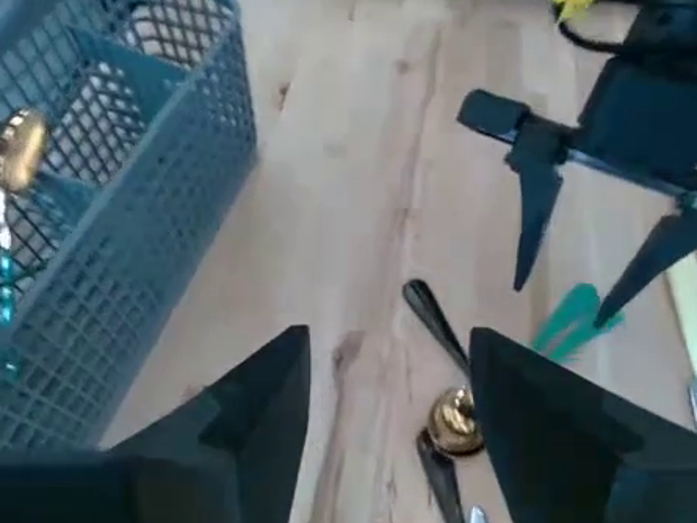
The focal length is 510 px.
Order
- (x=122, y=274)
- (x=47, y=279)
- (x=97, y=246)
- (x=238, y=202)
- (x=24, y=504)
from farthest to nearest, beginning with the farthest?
(x=238, y=202), (x=122, y=274), (x=97, y=246), (x=47, y=279), (x=24, y=504)

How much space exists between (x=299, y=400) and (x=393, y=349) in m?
0.248

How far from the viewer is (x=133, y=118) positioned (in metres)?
0.341

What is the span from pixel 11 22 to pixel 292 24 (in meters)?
0.299

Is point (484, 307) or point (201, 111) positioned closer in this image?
point (201, 111)

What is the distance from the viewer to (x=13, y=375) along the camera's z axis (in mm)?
209

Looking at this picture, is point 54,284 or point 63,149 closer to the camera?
point 54,284

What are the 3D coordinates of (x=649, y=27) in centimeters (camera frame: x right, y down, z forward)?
(13.6, -10.6, 23.0)

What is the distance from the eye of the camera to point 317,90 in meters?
0.459

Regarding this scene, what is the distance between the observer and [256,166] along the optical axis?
16.16 inches

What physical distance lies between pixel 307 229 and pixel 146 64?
0.500 ft

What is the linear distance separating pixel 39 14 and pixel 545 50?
0.429m

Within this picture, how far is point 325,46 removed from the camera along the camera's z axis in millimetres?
490

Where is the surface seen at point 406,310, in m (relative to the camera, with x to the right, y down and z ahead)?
(0.040, 0.034, 0.348)

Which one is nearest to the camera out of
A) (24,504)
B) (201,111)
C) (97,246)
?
(24,504)

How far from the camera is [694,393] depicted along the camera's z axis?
0.319 meters

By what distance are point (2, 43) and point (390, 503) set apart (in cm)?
31.8

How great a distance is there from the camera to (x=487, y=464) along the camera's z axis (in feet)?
0.976

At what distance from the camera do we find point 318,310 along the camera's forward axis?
347 mm

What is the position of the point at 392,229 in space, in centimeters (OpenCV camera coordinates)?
(3.3, -2.4, 38.2)

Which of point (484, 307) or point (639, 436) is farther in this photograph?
point (484, 307)

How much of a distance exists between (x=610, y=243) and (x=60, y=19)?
0.390m

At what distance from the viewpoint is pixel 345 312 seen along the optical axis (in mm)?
347
